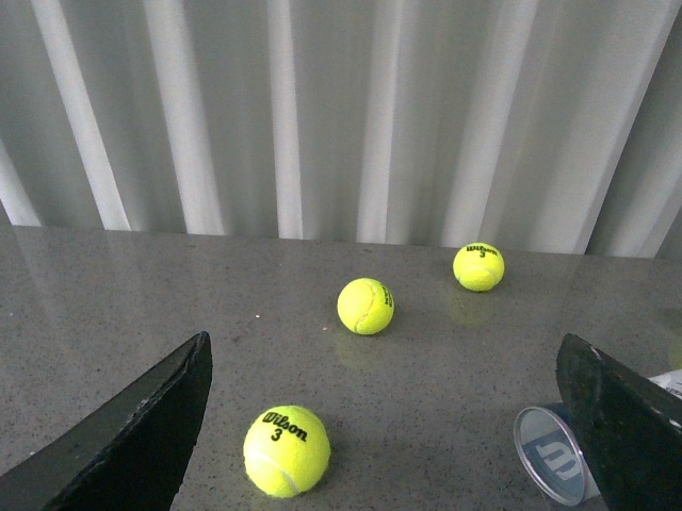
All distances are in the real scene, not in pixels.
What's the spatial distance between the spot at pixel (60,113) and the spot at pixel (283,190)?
roughly 35.1 cm
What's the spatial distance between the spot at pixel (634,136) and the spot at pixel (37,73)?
roughly 87.6 cm
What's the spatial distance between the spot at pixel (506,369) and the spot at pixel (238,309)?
roughly 33.2 cm
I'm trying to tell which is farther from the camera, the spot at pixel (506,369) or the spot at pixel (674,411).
the spot at pixel (506,369)
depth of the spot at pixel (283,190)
roughly 67.7 cm
